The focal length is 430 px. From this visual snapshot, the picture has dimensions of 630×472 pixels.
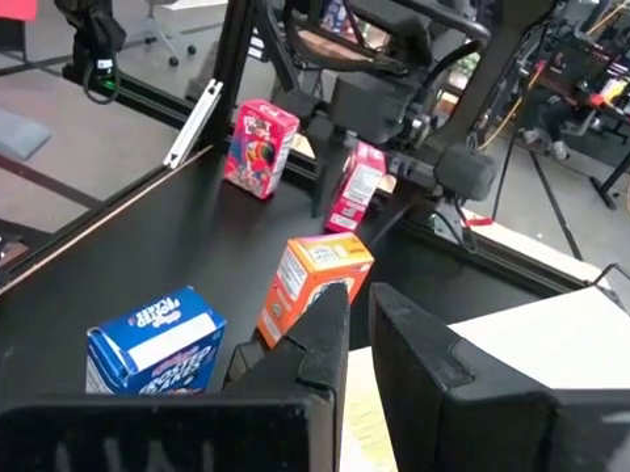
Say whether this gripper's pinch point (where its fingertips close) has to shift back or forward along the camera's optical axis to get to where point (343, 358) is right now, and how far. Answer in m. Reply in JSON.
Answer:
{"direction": "back", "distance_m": 0.031}

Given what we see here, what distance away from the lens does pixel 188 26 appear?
3660 mm

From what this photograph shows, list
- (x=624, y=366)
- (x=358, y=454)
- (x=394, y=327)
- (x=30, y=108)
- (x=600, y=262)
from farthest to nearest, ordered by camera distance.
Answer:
(x=600, y=262), (x=30, y=108), (x=624, y=366), (x=358, y=454), (x=394, y=327)

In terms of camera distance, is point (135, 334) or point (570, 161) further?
point (570, 161)

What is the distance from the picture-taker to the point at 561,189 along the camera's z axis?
3.742 meters

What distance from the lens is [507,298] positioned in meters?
0.635

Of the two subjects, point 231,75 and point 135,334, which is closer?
point 135,334

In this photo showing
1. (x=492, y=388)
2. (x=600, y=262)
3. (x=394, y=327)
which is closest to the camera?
(x=492, y=388)

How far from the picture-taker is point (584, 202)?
3685 mm

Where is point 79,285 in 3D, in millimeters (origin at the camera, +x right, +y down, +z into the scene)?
(-227, 48, 416)

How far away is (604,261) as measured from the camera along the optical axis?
2.843 metres

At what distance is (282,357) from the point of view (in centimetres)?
6.8

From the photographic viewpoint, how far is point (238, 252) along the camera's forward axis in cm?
52.6

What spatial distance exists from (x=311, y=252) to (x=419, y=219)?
370 mm

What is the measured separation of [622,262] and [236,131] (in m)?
3.300

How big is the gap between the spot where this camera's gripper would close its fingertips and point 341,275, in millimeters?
274

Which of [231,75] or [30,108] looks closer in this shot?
[231,75]

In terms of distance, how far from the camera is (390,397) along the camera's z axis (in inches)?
3.37

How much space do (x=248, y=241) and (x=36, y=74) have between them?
8.260ft

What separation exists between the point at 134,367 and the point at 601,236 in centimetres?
374.4

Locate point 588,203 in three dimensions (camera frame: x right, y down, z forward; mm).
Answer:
(2433, -285, 3692)

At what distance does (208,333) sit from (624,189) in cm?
514.3

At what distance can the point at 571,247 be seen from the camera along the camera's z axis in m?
2.859

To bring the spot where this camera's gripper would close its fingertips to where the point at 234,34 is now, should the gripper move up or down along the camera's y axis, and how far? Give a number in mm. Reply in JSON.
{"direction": "up", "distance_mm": 312}

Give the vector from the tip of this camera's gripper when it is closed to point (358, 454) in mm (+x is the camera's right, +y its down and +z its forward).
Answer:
(9, 93, 107)

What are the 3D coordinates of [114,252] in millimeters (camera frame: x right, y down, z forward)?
(-215, 18, 464)

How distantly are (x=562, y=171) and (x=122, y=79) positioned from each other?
14.781 feet
